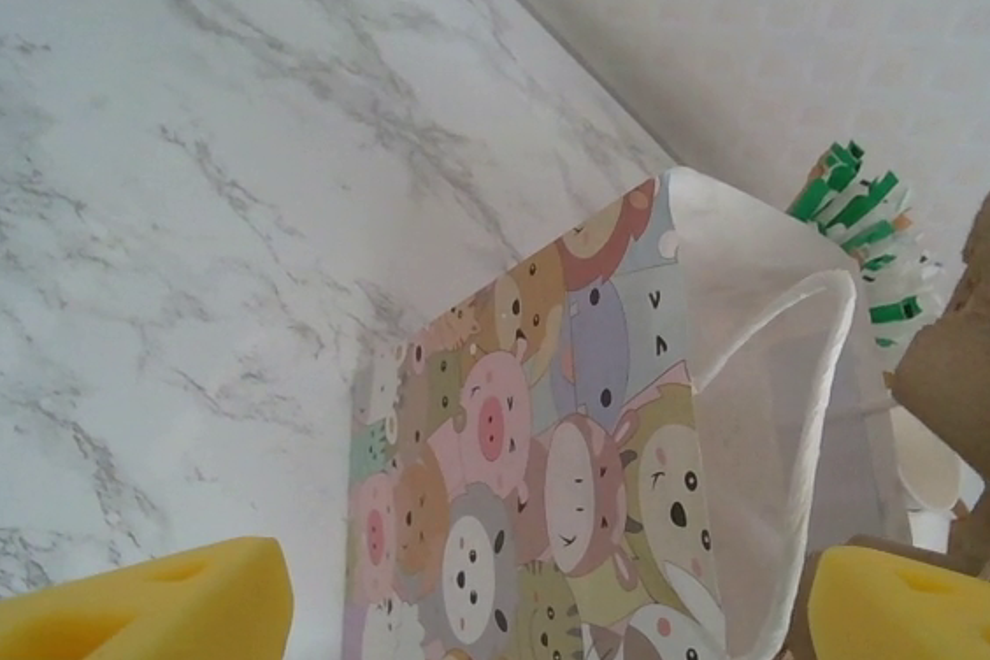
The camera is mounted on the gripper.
fingertip plane to the bag seen at 585,469: 0.121 m
the bag seen at 585,469 lateral displacement: 0.011 m to the right
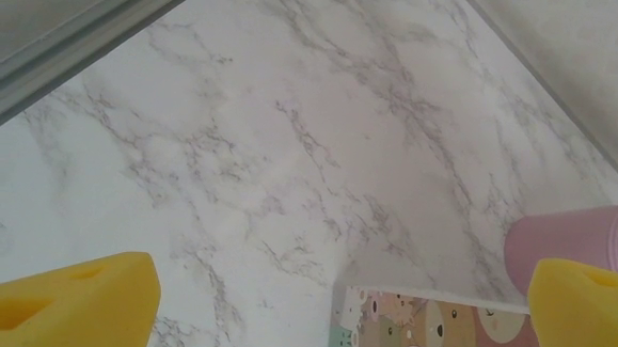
fingertip plane to the pink cup seen at 593,237: 0.258 m
the pink cup seen at 593,237 lateral displacement: 0.253 m to the right
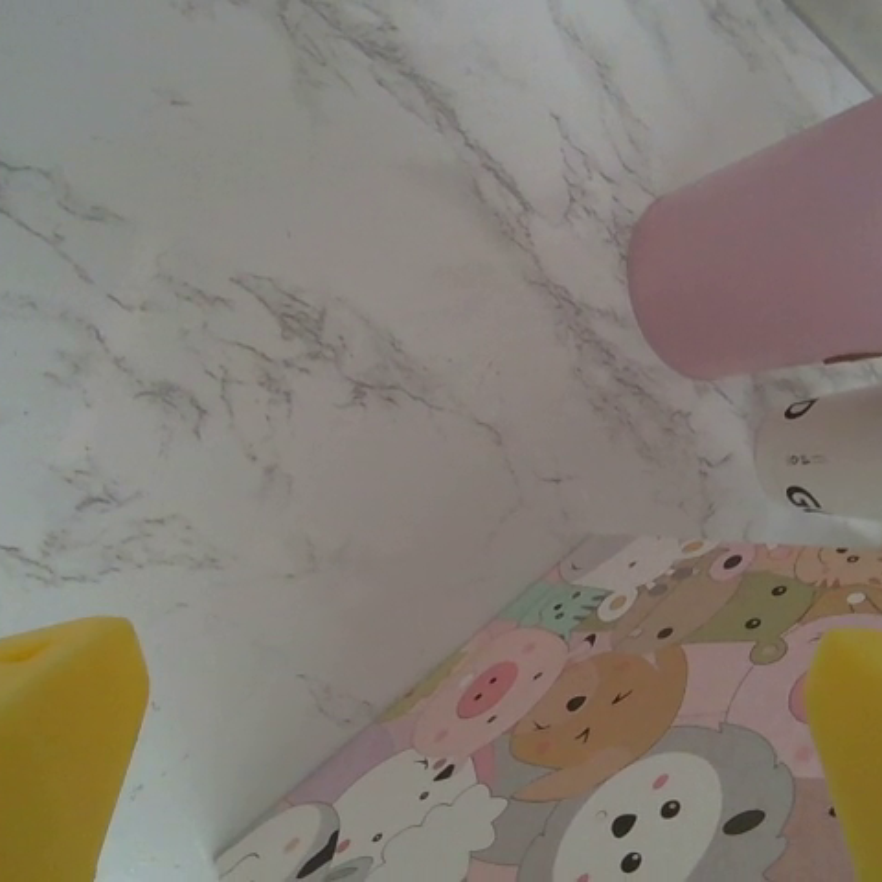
fingertip plane to the pink cup seen at 822,248: 0.223 m
the pink cup seen at 822,248 lateral displacement: 0.138 m to the right
